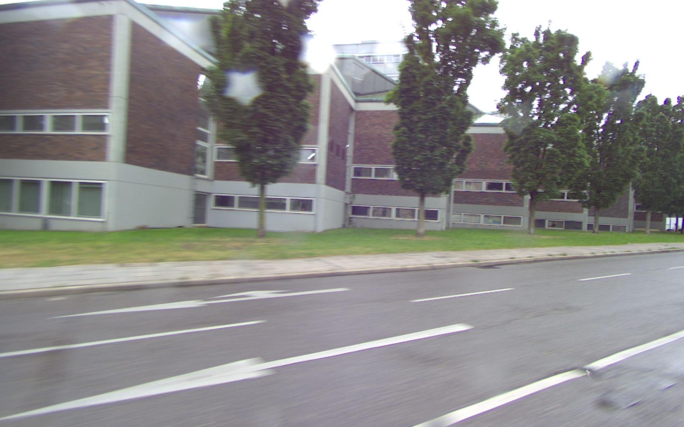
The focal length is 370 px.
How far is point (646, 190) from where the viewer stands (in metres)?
36.8

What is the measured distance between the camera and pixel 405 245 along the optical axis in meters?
14.3

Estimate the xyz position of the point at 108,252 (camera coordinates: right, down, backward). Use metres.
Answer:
(-6.14, 0.98, -9.78)

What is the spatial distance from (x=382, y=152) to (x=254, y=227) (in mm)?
12411

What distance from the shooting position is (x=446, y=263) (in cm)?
1179

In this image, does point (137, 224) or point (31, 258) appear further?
point (137, 224)

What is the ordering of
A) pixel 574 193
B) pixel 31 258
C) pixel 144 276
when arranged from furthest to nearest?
pixel 574 193
pixel 31 258
pixel 144 276

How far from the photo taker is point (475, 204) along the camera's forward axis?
1282 inches

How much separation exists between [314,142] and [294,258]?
38.5 feet

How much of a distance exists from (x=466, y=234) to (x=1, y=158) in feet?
75.8

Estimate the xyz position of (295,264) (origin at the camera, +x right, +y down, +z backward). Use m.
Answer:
(-1.23, 1.30, -9.70)

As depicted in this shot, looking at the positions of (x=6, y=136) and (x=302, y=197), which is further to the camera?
(x=302, y=197)

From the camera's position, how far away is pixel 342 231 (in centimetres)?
1990

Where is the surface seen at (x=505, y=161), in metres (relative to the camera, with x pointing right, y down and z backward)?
(14.39, -4.35, -32.01)

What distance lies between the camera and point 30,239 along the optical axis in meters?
10.6

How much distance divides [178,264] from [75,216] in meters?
10.8

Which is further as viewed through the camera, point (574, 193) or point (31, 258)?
point (574, 193)

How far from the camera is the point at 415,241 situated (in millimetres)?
15552

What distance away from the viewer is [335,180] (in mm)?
24442

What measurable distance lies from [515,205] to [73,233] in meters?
31.0

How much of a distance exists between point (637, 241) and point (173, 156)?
90.6 feet

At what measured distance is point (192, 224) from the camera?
18502 mm

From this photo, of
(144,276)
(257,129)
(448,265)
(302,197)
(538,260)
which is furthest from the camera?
(302,197)
